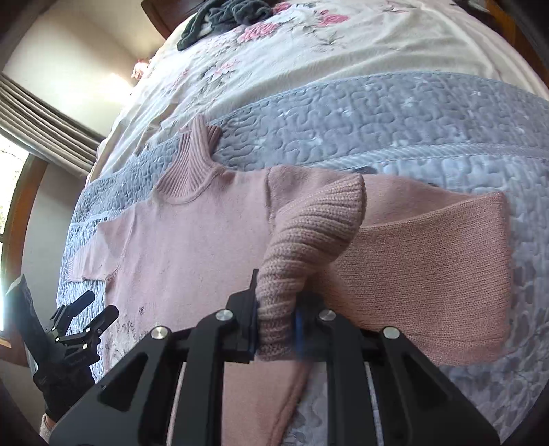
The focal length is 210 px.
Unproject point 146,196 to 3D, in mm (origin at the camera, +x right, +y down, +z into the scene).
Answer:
(-292, -65, 413)

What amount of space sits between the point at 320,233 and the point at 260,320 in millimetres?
42

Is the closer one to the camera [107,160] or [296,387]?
[296,387]

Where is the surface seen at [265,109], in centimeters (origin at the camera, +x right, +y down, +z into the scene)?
(-1.5, -19.4, 31.6)

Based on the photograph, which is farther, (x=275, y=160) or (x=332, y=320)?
(x=275, y=160)

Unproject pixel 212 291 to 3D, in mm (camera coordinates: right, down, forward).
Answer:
(-76, 81, 241)

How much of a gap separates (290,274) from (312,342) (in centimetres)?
2.9

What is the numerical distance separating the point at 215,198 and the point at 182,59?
821 millimetres

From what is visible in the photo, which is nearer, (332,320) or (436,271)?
(332,320)

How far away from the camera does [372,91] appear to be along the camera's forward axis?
222 millimetres

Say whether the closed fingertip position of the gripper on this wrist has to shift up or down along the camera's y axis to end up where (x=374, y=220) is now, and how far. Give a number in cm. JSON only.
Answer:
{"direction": "up", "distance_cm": 4.0}

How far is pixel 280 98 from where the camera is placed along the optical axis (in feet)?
1.007

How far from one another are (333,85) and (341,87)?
20 mm

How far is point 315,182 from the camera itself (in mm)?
220

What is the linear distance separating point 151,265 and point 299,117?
33.9 centimetres

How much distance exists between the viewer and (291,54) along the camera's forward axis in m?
0.347

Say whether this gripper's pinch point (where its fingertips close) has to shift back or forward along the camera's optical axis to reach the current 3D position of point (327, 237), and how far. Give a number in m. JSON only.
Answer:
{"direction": "back", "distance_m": 0.047}

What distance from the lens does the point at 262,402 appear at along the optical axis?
156 mm

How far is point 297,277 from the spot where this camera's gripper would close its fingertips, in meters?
0.048

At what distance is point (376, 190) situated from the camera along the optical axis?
0.180 m

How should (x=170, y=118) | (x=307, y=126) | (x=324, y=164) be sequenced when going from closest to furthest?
(x=324, y=164), (x=307, y=126), (x=170, y=118)

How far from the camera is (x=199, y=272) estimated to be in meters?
0.263

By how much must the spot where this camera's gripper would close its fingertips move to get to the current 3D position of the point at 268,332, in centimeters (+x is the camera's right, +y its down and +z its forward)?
(-0.4, 0.6, -5.4)

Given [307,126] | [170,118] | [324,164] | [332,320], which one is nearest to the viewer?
[332,320]

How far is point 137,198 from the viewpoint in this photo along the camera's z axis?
42.3 cm

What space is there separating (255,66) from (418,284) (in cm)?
51.8

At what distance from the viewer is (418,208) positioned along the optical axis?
154 millimetres
